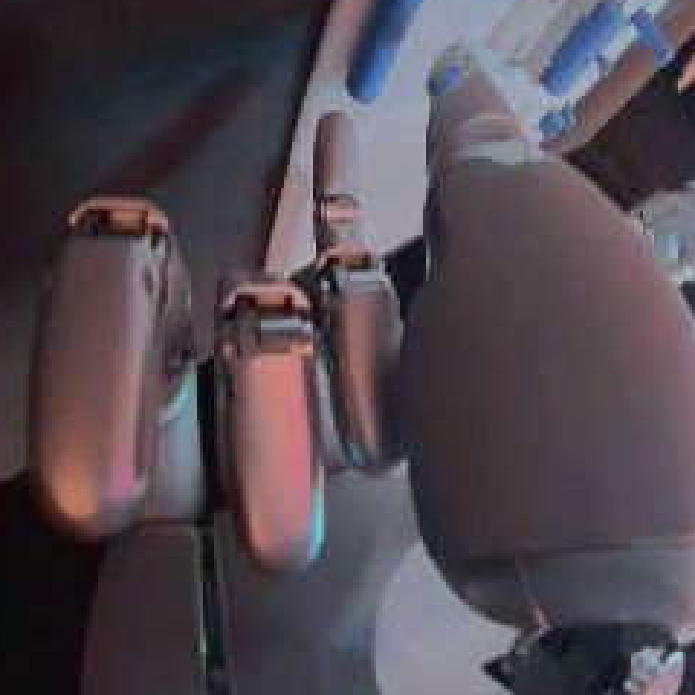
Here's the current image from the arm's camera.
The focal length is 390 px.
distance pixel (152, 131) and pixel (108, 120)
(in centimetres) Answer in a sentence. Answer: The distance is about 1.7 centimeters.
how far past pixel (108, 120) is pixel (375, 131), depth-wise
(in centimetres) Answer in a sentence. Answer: I'd say 8.6 centimeters.
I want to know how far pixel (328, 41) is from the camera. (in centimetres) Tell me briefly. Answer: About 11.9 centimeters from the camera.
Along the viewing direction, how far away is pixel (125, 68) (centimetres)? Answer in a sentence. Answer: The camera is 9.2 centimeters from pixel (125, 68).
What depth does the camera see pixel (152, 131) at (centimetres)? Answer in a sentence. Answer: I'd say 11.8 centimeters.
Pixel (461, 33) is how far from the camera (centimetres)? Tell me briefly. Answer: Roughly 15.0 centimeters.
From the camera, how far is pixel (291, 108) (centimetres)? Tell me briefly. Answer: Roughly 14.6 centimeters.
